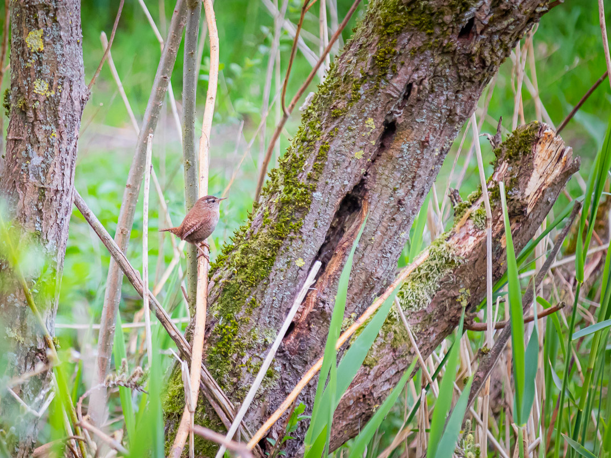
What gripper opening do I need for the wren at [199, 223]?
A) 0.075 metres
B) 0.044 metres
B) 0.044 metres
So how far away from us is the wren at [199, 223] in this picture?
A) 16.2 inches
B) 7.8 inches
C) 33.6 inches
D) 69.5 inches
C) 33.6 inches
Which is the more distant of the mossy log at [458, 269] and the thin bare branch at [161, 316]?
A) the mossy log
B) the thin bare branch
A) the mossy log
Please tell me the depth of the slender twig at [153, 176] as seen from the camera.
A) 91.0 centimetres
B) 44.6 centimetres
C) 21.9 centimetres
A) 91.0 centimetres
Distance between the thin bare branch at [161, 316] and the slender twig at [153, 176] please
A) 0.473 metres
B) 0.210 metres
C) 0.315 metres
C) 0.315 metres
